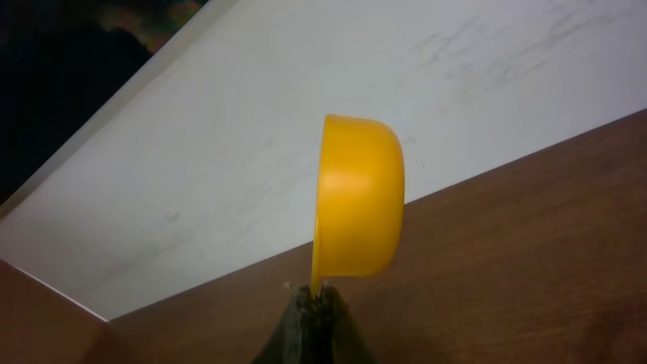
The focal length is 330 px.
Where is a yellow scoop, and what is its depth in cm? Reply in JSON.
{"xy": [360, 190], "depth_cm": 9.3}
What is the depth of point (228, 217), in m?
0.604
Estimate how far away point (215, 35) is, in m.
0.422
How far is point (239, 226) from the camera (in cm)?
61.3
